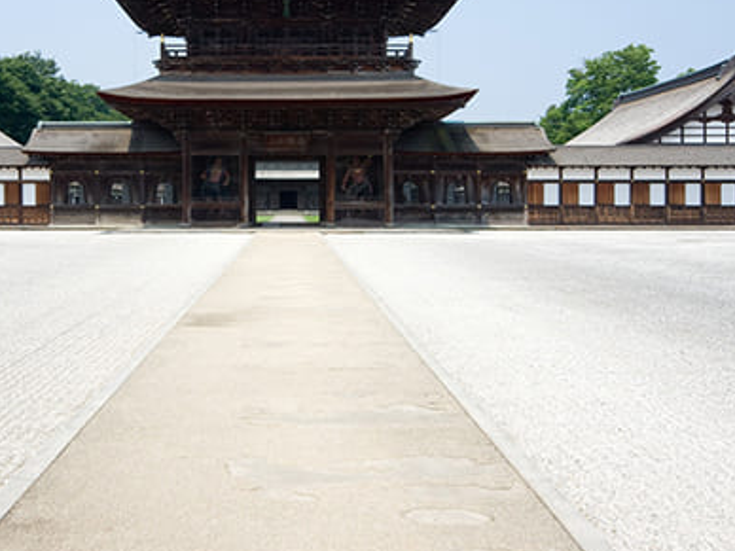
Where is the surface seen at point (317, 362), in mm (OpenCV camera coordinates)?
(-492, 800, 7048)

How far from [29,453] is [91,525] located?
4.09 feet

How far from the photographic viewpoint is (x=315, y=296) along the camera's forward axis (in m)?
11.3

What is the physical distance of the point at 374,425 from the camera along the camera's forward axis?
5278 mm

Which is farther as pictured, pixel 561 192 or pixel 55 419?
pixel 561 192

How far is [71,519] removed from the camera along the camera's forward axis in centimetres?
363

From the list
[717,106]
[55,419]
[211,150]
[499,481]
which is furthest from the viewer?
[717,106]

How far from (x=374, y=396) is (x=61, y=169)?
30134 mm

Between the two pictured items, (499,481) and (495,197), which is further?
(495,197)

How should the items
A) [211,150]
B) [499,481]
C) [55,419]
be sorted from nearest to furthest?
[499,481]
[55,419]
[211,150]

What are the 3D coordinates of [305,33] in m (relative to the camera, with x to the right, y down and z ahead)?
(-2.73, -10.67, 31.60)

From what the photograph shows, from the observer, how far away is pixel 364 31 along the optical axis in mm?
31841

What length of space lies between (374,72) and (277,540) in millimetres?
29525

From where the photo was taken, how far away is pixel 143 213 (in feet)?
105

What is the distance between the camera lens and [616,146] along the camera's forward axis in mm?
36662

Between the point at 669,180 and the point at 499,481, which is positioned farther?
the point at 669,180

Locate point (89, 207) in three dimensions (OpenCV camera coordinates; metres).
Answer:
(-12.62, -3.10, 32.44)

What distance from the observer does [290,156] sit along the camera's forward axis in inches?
1229

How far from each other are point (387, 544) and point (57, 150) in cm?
3171

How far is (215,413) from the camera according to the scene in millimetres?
5404

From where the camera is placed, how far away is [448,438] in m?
5.04

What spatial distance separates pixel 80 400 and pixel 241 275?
839cm

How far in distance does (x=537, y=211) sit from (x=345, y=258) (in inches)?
741
